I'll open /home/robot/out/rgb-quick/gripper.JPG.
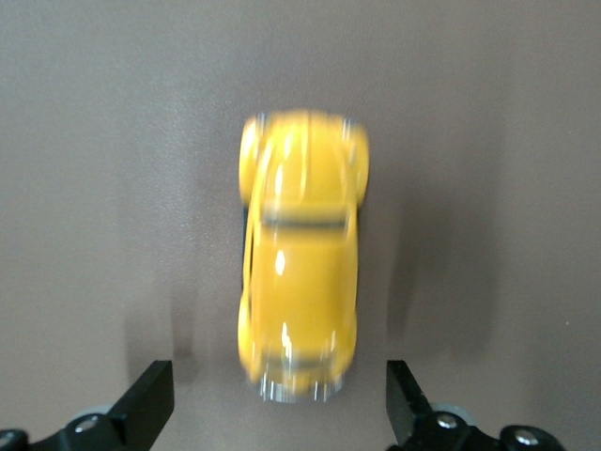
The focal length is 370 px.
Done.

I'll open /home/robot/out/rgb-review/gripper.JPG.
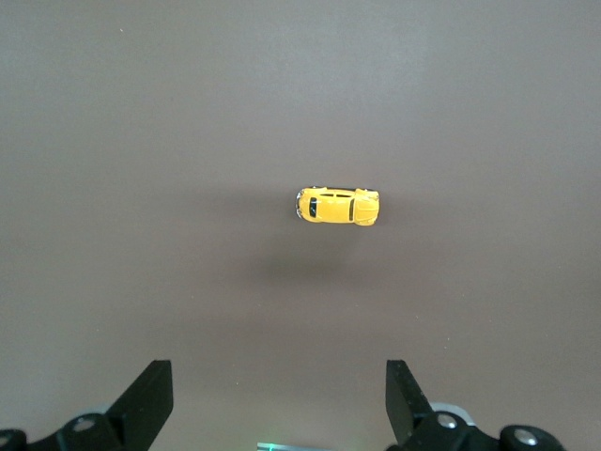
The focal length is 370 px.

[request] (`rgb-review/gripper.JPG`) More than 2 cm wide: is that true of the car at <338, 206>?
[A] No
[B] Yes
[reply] B
